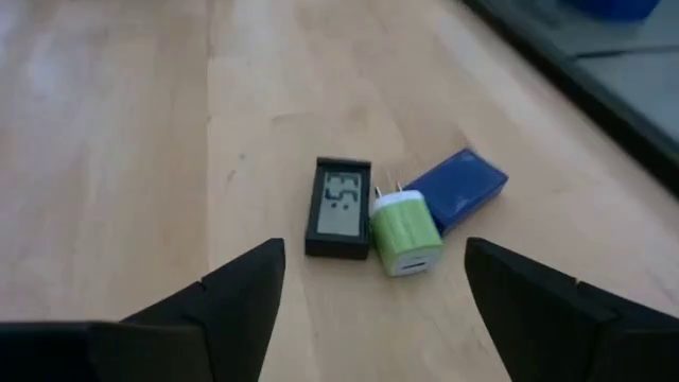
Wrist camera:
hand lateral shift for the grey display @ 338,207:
1.2cm to the left.
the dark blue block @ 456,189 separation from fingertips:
11.1cm.
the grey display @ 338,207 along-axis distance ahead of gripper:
8.2cm.
